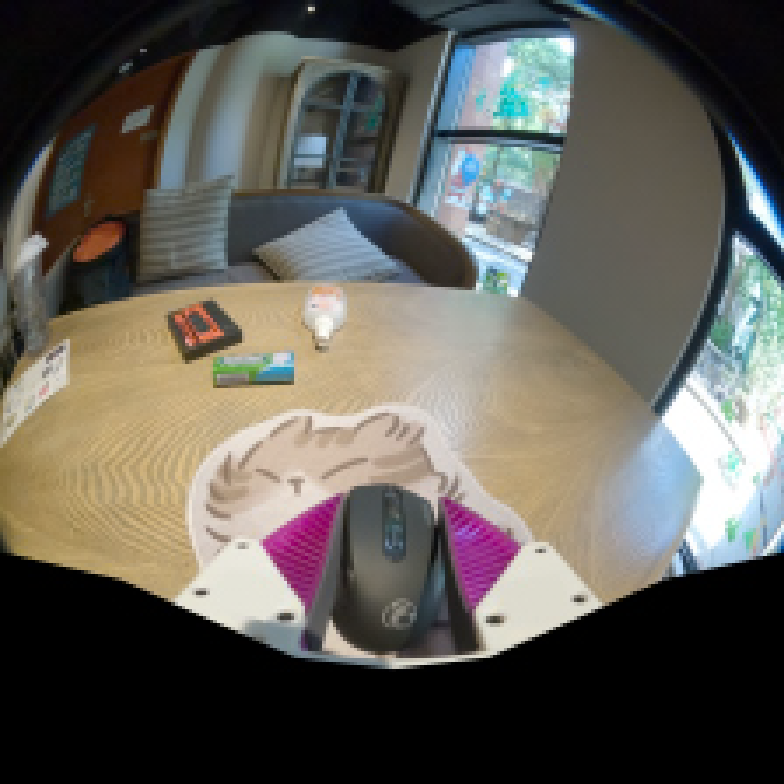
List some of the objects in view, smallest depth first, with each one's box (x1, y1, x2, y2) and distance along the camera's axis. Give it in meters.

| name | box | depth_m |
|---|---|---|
| cat-shaped mouse pad | [189, 406, 532, 567] | 0.220 |
| green and blue box | [214, 354, 294, 388] | 0.286 |
| black and orange cassette | [168, 301, 242, 360] | 0.318 |
| clear plastic bottle | [304, 284, 346, 350] | 0.399 |
| striped pillow | [136, 175, 234, 284] | 0.875 |
| striped pillow | [256, 206, 399, 280] | 1.076 |
| gray sofa | [46, 189, 480, 315] | 1.233 |

